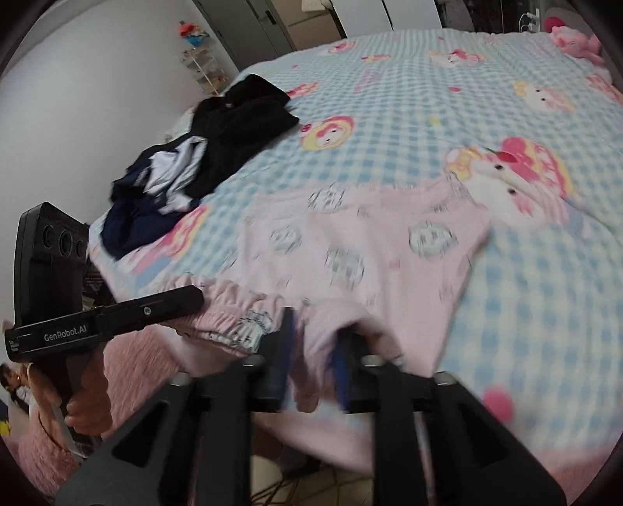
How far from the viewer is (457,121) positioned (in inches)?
11.14

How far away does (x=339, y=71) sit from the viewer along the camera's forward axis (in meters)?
0.62

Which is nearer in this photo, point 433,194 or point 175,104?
point 433,194

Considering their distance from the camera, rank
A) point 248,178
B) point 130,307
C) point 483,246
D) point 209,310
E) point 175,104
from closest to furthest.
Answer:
point 130,307 → point 209,310 → point 483,246 → point 248,178 → point 175,104

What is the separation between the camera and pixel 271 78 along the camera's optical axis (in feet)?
2.74

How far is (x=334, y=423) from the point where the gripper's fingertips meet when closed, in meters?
0.10

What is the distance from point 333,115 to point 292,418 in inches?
19.60

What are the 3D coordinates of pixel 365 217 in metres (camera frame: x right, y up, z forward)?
(0.057, 0.037, 0.241)

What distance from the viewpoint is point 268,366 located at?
7.9 centimetres

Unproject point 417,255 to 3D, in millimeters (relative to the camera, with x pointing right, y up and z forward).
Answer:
(93, -1, 194)

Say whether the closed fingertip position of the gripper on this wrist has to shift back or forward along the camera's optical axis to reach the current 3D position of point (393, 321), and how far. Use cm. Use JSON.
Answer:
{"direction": "forward", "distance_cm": 4.1}

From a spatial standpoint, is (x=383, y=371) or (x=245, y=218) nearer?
(x=383, y=371)

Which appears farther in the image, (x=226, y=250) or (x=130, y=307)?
(x=226, y=250)

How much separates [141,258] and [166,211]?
0.11m

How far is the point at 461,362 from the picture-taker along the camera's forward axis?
0.14 meters

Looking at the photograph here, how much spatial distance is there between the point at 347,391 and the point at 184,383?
0.05m

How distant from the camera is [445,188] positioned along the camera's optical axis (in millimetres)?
226

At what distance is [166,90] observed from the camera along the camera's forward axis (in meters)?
1.66

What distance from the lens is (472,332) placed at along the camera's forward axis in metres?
0.14

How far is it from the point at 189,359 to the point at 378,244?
0.788 feet

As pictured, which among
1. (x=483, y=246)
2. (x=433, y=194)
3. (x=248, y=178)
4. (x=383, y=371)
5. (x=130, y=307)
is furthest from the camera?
(x=248, y=178)

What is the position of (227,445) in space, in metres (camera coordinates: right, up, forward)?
(-0.020, -0.046, 0.041)

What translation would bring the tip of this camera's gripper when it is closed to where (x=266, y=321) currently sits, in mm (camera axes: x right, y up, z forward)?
(-26, -1, -1)

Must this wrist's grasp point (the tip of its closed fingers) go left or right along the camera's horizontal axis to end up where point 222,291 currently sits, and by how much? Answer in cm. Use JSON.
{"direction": "left", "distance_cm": 5.8}

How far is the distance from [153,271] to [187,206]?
14.3 cm

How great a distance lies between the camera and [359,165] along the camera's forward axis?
11.68 inches

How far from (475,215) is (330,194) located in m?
0.17
